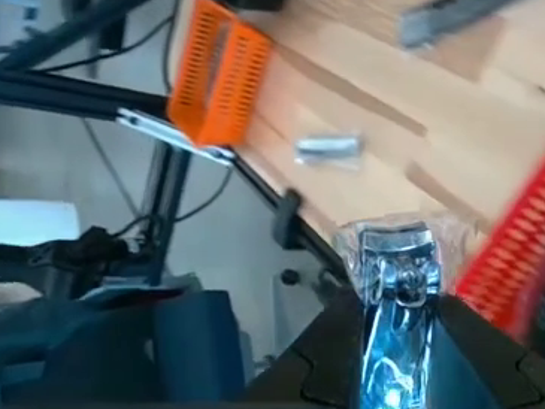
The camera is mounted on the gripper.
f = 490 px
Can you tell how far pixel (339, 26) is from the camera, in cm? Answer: About 45.9 cm.
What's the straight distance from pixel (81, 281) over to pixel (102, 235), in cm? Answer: About 7.9 cm.
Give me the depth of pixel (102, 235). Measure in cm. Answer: About 76.4 cm.
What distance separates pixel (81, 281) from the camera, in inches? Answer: About 28.2 in.
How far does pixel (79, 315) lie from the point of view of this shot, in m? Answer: About 1.535 m.
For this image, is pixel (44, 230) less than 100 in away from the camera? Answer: No.
